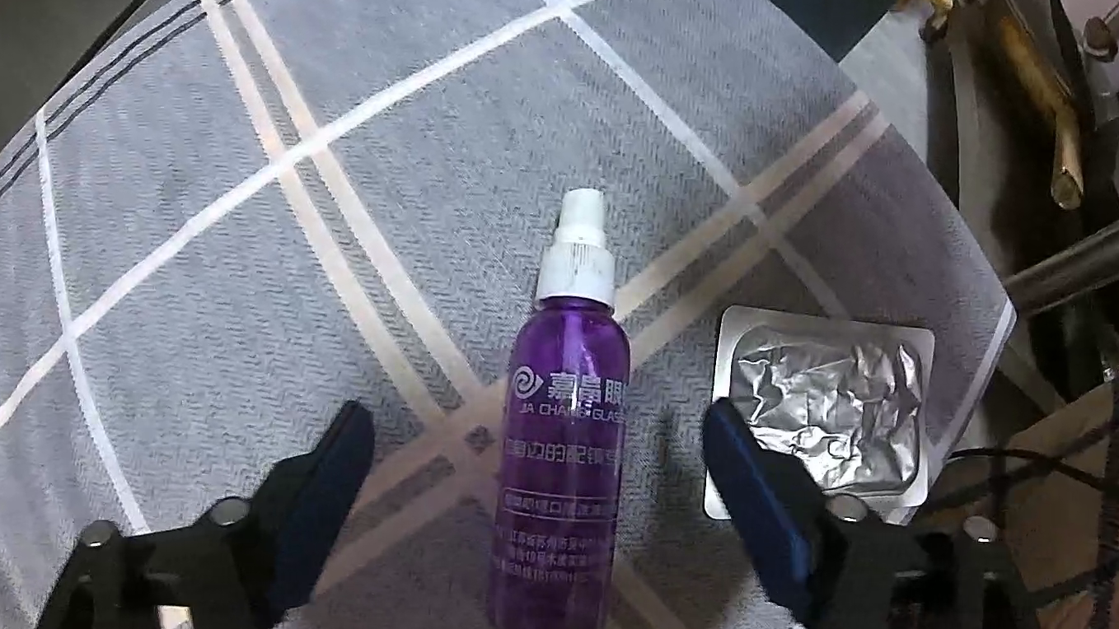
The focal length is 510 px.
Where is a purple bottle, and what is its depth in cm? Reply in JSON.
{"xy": [561, 456], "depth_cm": 11.6}
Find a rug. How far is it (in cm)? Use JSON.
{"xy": [376, 86], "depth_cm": 17.7}
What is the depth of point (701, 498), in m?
0.14
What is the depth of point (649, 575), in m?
0.13
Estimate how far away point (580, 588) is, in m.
0.11
